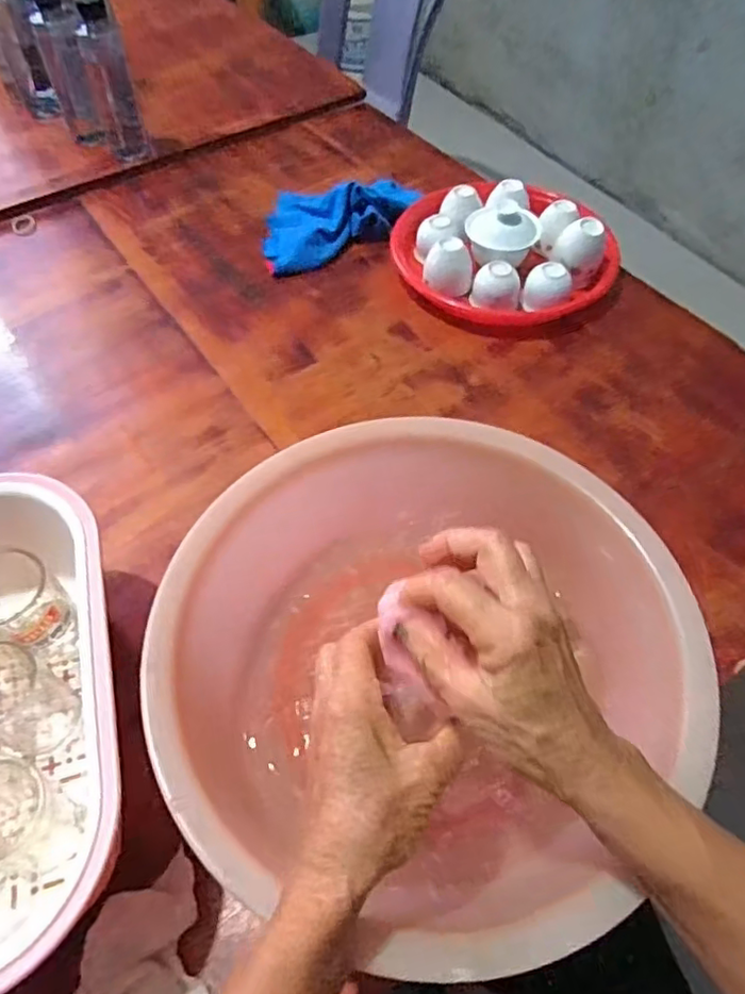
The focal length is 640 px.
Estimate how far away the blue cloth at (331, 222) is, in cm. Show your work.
Opposite edges: (265, 224), (419, 197)
Real span ≈ 18.9 cm
Span in the image = √((419 − 265)² + (224 − 197)²) = 156 px
Distance = focal length × real span / span in the image = 640 × 18.9 / 156 = 77.5 cm
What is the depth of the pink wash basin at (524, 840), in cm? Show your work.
Opposite edges: (141, 700), (719, 700)
Real span ≈ 38.7 cm
Span in the image = 719 − 141 = 578 px
Distance = focal length × real span / span in the image = 640 × 38.7 / 578 = 42.9 cm
